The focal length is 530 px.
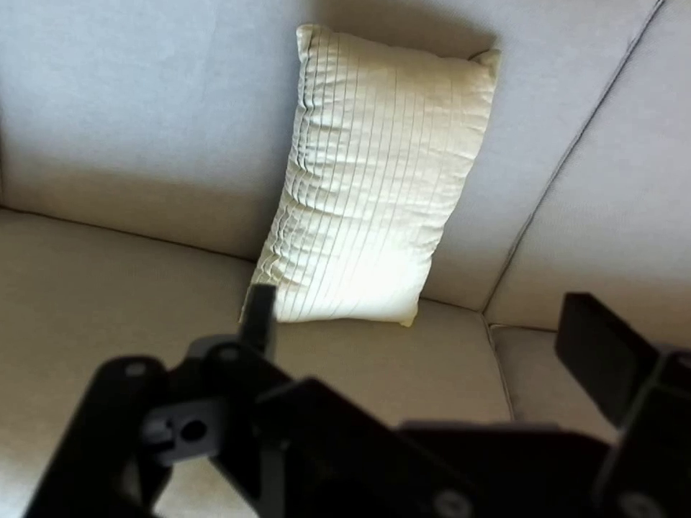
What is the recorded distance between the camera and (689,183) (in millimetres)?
868

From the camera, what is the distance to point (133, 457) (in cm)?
8.4

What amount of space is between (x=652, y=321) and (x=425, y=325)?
17.80 inches

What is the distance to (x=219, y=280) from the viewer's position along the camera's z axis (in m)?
0.813

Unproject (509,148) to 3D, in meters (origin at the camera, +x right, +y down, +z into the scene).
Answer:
(0.243, -0.165, 0.808)

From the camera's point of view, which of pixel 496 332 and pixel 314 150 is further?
pixel 496 332

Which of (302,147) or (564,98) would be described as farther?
(564,98)

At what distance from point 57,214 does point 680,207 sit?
3.254 ft

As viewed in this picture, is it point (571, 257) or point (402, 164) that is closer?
point (402, 164)

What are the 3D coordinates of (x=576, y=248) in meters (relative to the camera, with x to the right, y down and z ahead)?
(0.384, -0.018, 0.914)

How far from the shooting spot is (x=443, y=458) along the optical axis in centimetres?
9.0

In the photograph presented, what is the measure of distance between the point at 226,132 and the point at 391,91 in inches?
9.91

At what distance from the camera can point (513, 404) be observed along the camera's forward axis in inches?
32.11

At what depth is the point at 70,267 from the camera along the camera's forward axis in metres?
0.746

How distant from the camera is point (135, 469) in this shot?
8.3 centimetres

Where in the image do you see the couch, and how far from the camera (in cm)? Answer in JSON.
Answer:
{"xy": [132, 94], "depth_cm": 71.5}

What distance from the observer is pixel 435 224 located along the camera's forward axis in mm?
729

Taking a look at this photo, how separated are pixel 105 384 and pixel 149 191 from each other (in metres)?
0.750
